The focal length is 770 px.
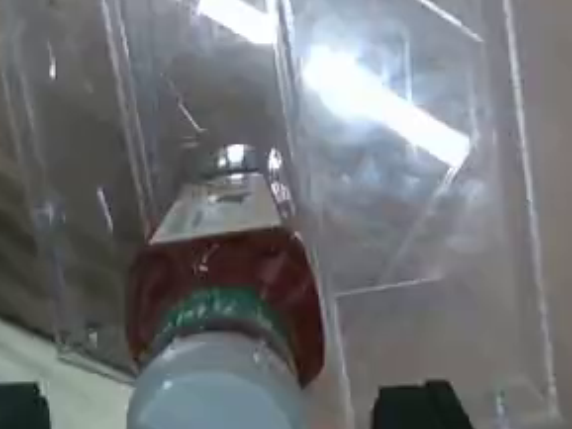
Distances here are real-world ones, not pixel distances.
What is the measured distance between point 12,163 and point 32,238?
4.5cm

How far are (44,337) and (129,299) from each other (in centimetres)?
22.8

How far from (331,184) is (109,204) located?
0.127 metres

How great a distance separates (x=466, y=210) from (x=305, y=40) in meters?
0.134

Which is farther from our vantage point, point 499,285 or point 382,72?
point 499,285

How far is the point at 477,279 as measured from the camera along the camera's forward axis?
45.2cm

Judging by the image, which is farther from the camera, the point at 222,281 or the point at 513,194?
the point at 513,194

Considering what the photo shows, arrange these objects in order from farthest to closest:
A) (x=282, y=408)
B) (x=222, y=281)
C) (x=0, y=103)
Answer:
(x=0, y=103) → (x=222, y=281) → (x=282, y=408)

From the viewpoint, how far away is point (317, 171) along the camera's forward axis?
436 mm

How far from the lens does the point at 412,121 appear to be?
17.04 inches

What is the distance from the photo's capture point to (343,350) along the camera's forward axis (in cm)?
45.7

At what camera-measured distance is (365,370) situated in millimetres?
460

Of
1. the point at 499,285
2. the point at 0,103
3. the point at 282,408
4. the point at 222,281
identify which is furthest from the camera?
the point at 499,285

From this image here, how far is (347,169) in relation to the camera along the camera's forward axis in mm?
436

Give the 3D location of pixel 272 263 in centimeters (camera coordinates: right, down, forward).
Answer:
(-0.4, 1.4, 23.1)

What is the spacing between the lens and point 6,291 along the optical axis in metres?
0.444

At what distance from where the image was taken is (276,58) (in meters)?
0.422

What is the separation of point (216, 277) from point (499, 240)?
266 mm

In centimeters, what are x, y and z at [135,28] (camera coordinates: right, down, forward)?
(-8.3, -10.3, 41.6)

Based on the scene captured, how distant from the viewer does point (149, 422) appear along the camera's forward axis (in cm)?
16.6

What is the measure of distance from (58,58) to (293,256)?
0.243 meters

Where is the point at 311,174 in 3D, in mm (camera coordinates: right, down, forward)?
(14, -23, 436)

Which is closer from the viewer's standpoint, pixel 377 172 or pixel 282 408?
pixel 282 408
